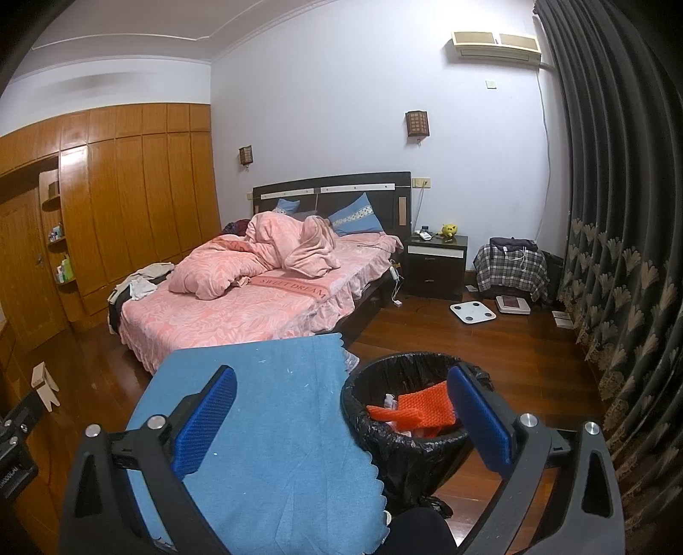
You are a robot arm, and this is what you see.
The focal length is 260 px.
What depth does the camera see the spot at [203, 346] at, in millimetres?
From the viewpoint of this photo, the spot at [203, 346] is 847 mm away.
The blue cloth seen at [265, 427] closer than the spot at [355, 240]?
Yes
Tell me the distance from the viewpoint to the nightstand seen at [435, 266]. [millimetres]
The distance from the camera to the nightstand seen at [435, 266] is 1993 mm.
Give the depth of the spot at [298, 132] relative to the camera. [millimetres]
In this image, the depth of the spot at [298, 132] is roughly 2508 mm.
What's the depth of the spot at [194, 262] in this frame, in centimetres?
The spot at [194, 262] has a depth from the camera of 134.1 cm.
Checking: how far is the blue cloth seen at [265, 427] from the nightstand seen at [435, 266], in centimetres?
A string stretched from the blue cloth seen at [265, 427] to the nightstand seen at [435, 266] would measure 182.4 cm.
